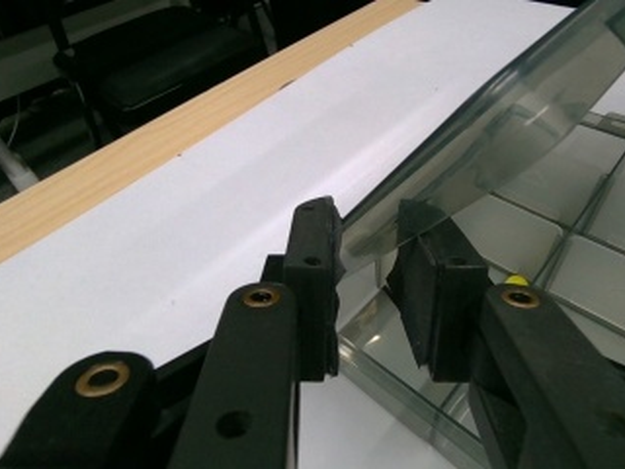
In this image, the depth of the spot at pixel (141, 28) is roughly 110.4 cm.
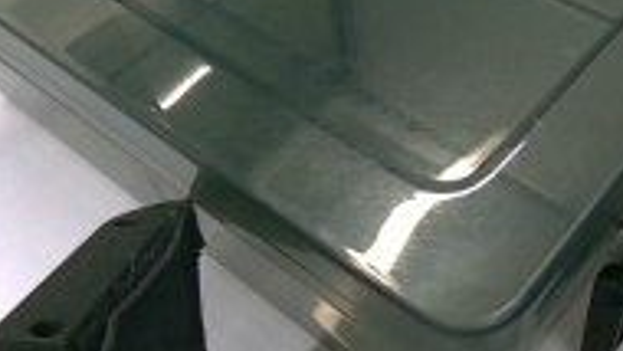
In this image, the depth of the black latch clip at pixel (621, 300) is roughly 8.7 cm.
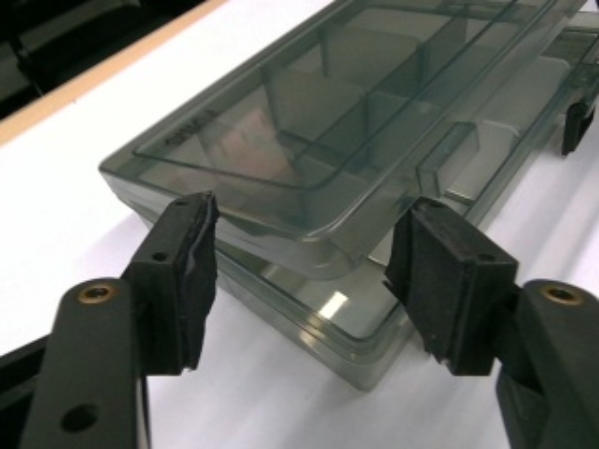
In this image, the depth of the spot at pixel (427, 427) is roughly 12.6 cm.
